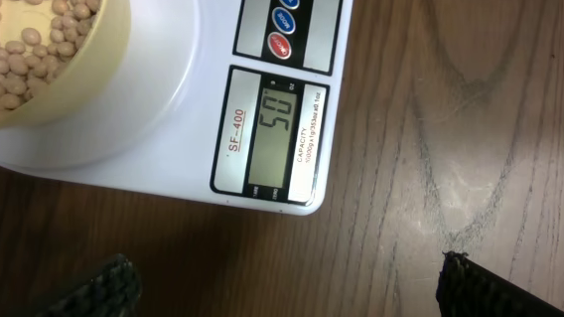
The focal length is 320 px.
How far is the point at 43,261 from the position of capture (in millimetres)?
183

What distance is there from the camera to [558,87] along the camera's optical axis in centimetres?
20.8

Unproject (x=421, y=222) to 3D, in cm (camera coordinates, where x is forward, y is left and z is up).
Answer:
(19.6, -8.6, -3.9)

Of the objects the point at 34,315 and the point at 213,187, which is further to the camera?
the point at 213,187

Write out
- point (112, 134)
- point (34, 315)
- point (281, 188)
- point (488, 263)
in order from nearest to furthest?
point (34, 315) → point (112, 134) → point (281, 188) → point (488, 263)

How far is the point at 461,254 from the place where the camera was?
0.628ft

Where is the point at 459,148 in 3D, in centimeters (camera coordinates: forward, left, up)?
(20.1, -11.3, 0.6)

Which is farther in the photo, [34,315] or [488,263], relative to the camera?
[488,263]

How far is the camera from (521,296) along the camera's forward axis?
68 millimetres

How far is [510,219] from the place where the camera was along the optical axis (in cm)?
19.9

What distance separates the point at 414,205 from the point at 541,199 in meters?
0.086

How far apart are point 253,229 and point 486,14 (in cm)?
20.7

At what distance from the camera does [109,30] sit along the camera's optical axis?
0.401 ft

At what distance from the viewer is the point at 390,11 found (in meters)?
0.207

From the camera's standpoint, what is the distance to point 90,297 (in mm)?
77

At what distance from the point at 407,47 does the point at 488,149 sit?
0.274 feet

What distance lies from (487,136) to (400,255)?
0.095 m

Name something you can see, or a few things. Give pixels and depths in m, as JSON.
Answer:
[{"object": "round buttons", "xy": [281, 22], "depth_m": 0.180}, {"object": "grey display", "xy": [277, 132], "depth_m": 0.176}]
